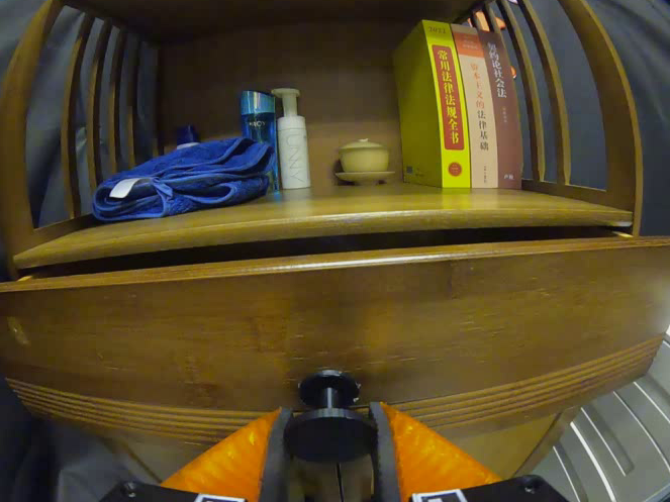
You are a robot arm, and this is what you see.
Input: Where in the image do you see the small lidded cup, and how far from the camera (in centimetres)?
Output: column 363, row 159, 48 cm
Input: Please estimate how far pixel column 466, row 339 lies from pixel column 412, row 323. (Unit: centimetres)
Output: 3 cm
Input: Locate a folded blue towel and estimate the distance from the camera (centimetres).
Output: column 186, row 179, 29 cm
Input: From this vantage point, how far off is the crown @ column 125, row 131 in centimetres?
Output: No crown in this image
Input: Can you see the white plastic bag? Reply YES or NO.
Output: NO
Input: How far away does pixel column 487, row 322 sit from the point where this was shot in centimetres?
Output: 15 cm
